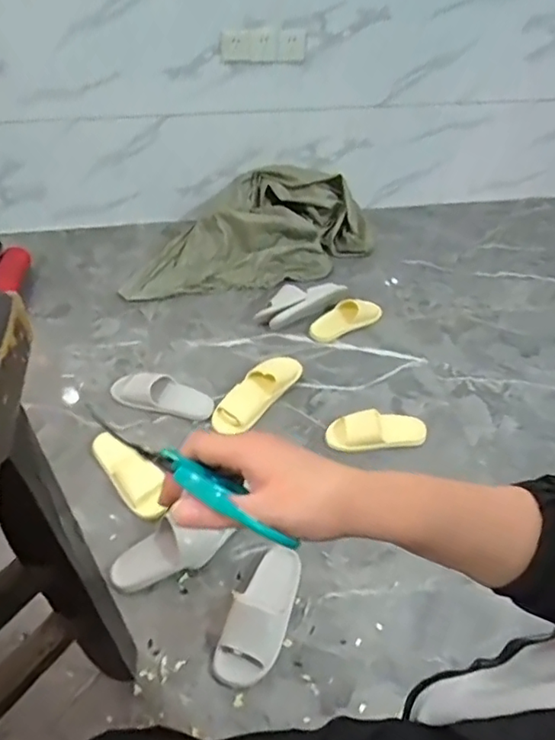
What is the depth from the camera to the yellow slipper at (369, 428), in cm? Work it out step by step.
Opposite edges: (324, 435), (426, 426)
Physical span parallel to the image plane: about 25.7 cm
Span in pixels = sqrt((426 - 324)^2 + (435 - 426)^2) = 102 px
Focal length: about 560 px
Depth = focal length * physical span / span in pixels = 560 * 25.7 / 102 = 141.1 cm
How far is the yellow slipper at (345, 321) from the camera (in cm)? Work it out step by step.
Opposite edges: (309, 336), (378, 305)
Physical span parallel to the image plane: about 22.7 cm
Span in pixels = sqrt((378 - 309)^2 + (336 - 305)^2) = 76 px
Depth = focal length * physical span / span in pixels = 560 * 22.7 / 76 = 167.3 cm
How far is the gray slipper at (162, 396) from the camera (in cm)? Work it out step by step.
Opposite edges: (111, 385), (214, 406)
Physical span parallel to the image plane: about 27.1 cm
Span in pixels = sqrt((214 - 111)^2 + (406 - 385)^2) = 105 px
Depth = focal length * physical span / span in pixels = 560 * 27.1 / 105 = 144.5 cm
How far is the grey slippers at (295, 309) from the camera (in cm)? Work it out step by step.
Opposite edges: (254, 321), (344, 286)
Physical span parallel to the image plane: about 28.3 cm
Span in pixels = sqrt((344 - 254)^2 + (321 - 286)^2) = 97 px
Depth = focal length * physical span / span in pixels = 560 * 28.3 / 97 = 163.4 cm
